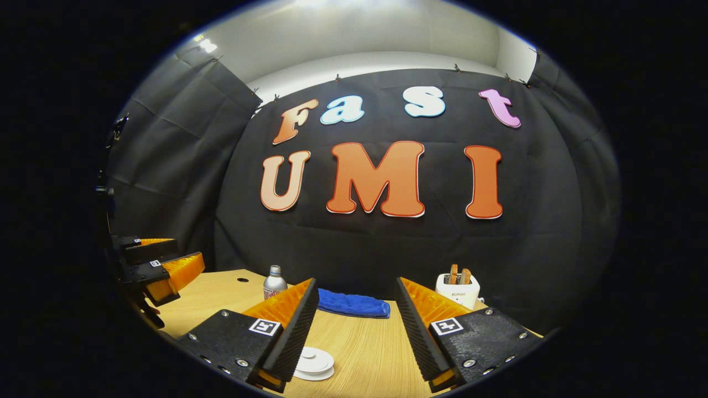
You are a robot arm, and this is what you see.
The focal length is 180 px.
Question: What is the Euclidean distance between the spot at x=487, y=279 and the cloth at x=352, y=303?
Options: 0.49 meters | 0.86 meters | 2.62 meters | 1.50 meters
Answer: 0.49 meters

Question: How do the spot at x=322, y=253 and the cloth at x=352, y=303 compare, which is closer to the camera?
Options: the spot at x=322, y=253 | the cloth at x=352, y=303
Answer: the cloth at x=352, y=303

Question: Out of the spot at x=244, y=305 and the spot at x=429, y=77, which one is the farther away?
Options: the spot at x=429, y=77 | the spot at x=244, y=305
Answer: the spot at x=429, y=77

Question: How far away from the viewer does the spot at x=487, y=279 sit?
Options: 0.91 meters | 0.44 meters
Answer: 0.44 meters

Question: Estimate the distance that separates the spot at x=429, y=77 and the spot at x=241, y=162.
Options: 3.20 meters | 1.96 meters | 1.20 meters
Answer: 1.20 meters

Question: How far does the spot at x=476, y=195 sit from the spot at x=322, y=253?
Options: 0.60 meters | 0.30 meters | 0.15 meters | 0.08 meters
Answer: 0.60 meters

